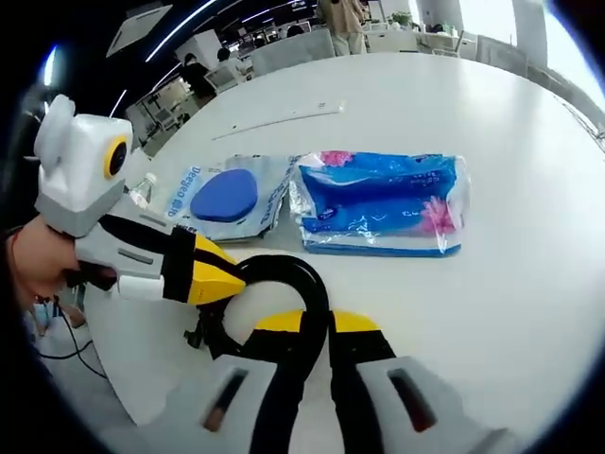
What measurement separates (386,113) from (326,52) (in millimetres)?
810

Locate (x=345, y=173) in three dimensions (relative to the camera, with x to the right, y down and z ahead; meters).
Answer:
(0.026, -0.038, 0.157)

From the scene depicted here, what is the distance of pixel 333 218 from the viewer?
0.162 metres

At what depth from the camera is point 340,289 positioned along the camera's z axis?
0.445 feet

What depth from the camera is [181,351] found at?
5.18 inches

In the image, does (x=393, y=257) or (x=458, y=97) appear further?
(x=458, y=97)

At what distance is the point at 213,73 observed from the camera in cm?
198.7

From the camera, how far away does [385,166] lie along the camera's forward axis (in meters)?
0.178

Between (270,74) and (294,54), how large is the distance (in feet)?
0.616

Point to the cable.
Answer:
[284,274]

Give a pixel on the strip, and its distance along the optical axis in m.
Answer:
(279, 121), 0.324 m

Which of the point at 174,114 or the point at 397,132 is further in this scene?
the point at 174,114

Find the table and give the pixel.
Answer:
[492, 284]

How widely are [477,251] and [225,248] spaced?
23.1cm

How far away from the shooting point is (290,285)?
0.148 metres

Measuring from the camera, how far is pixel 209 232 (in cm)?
20.2

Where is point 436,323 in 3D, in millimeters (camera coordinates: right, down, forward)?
(81, 68, 100)

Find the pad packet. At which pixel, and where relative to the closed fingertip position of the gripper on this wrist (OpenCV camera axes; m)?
(378,203), offset (0.040, -0.069, 0.024)

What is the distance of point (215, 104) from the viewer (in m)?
0.689

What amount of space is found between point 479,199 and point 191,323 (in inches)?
11.79

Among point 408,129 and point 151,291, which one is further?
point 408,129
